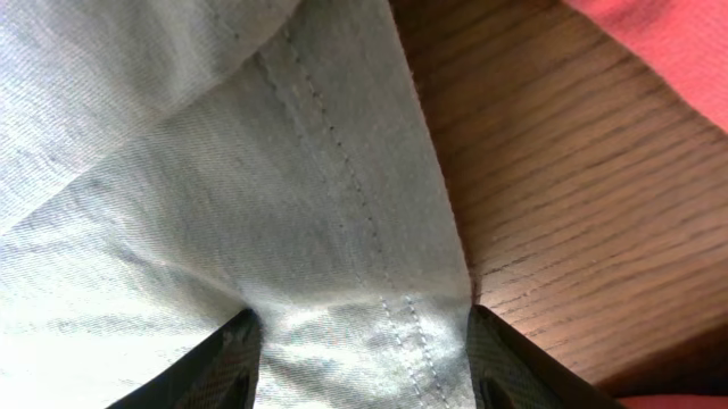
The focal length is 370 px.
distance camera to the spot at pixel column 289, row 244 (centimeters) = 8
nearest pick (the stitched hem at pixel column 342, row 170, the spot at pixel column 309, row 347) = stitched hem at pixel column 342, row 170
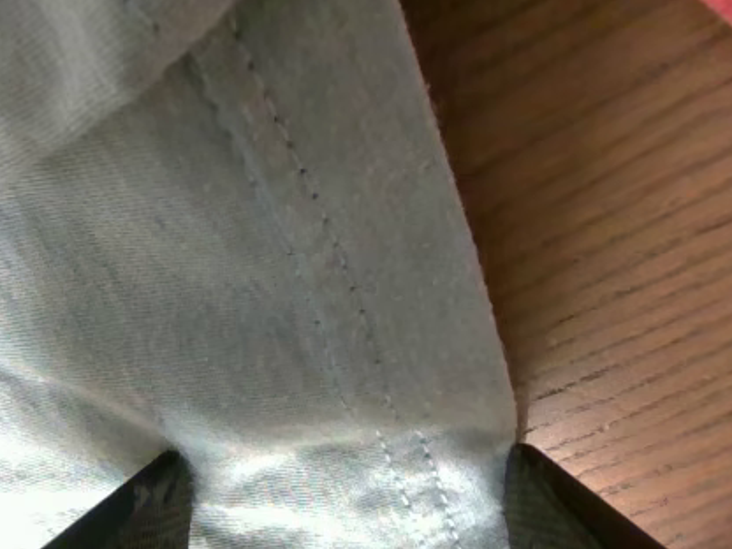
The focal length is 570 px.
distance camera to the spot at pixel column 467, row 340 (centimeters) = 8
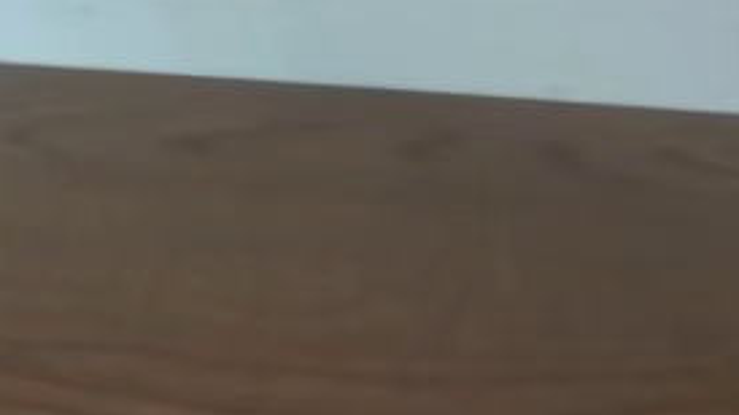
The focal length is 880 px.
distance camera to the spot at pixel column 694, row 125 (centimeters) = 59
